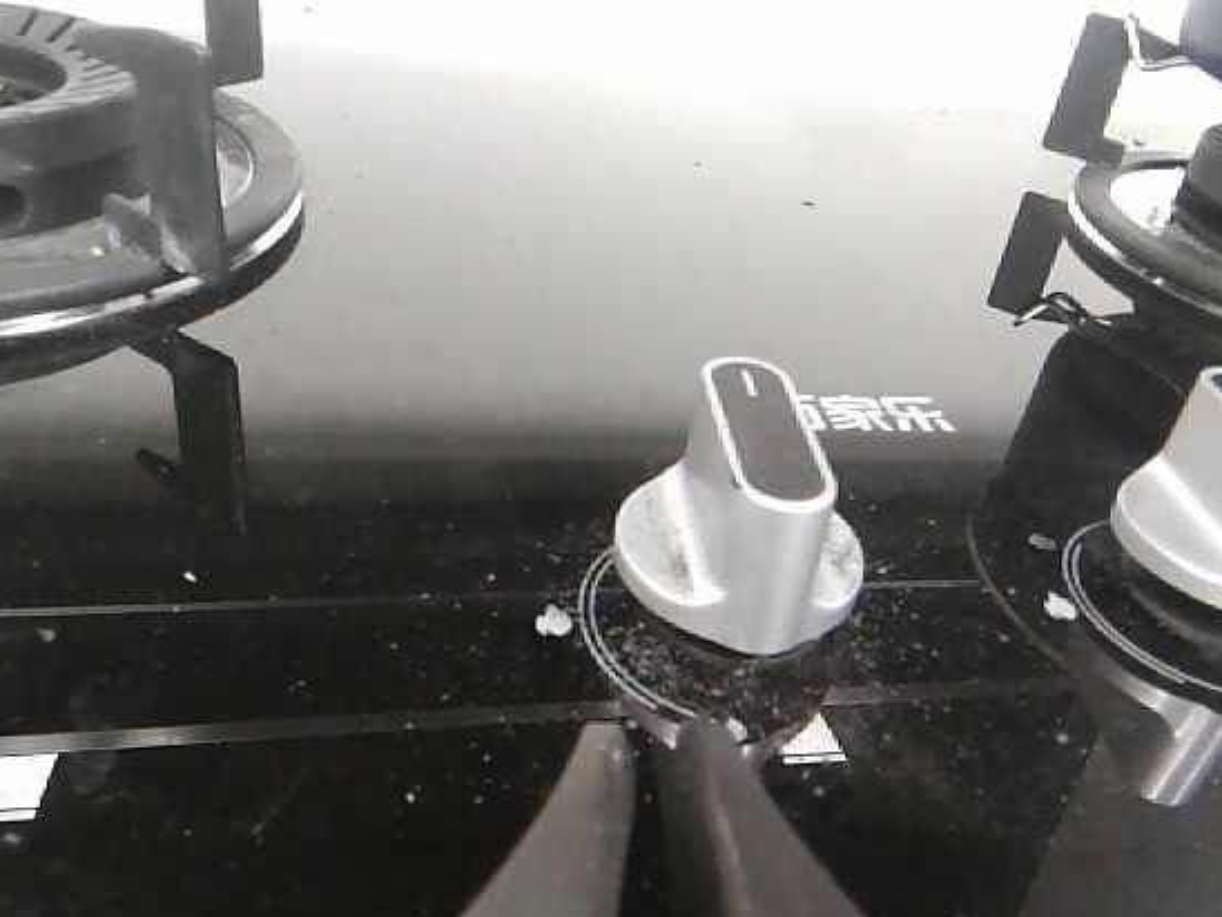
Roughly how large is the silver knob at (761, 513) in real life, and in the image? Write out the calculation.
True span ≈ 3.8 cm
Edge pixels: (691, 632), (811, 431)
Span in the image = √((811 - 691)² + (632 - 431)²) = 234 px
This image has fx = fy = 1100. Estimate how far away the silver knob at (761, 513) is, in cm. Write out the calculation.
Distance = focal length × true span / span in the image = 1100 × 3.8 / 234 = 17.9 cm
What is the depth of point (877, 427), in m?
0.262
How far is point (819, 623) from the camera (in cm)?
17.7
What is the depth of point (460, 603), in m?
0.192
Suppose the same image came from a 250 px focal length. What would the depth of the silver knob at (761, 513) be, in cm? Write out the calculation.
Distance = focal length × true span / span in the image = 250 × 3.8 / 234 = 4.1 cm
